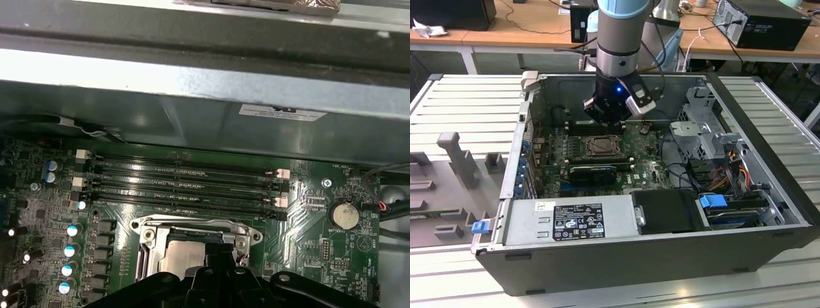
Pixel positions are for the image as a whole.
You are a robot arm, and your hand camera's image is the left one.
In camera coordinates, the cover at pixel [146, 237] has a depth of 19 centimeters.
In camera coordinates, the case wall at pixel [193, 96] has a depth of 5 centimeters.
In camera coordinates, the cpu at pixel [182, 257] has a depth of 19 centimeters.
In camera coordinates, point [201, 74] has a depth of 5 centimeters.
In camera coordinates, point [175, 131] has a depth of 15 centimeters.
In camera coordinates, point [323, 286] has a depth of 10 centimeters.
